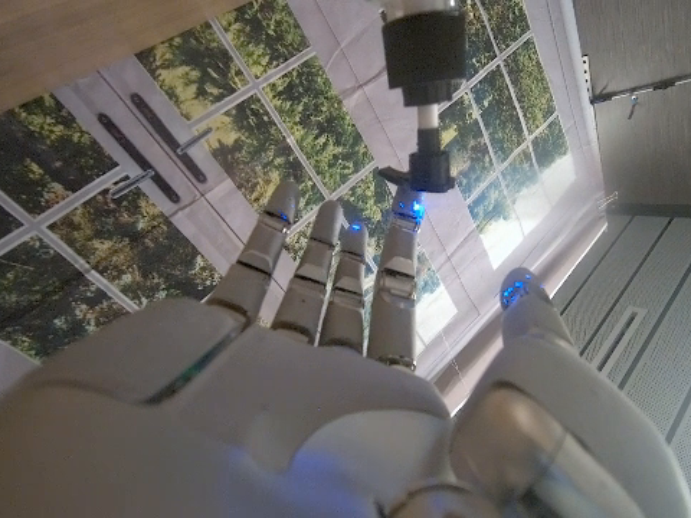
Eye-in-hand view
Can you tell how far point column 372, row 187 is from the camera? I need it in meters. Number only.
0.620
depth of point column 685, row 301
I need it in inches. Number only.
46.4
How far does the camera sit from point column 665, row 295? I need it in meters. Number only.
1.250
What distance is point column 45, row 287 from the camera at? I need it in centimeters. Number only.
47.1
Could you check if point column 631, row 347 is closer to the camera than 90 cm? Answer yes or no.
No
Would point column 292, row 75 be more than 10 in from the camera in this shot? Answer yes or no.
Yes
